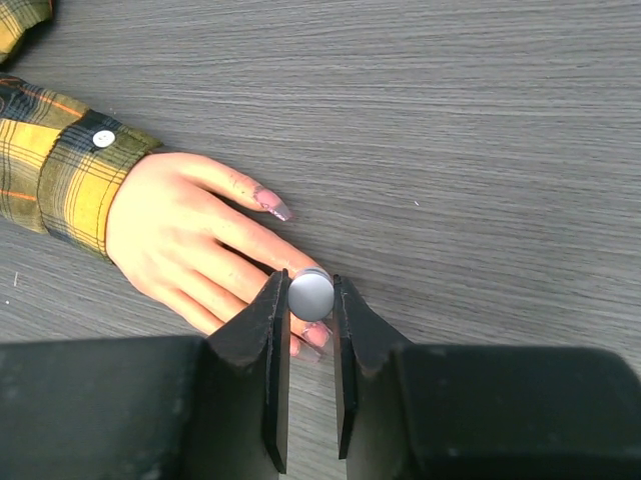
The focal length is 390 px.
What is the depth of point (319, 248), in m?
0.211
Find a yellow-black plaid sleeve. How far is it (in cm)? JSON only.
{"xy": [55, 165], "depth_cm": 23.1}
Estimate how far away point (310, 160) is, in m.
0.227
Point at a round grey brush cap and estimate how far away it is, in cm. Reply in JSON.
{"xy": [311, 294], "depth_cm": 12.9}
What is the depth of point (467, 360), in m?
0.034
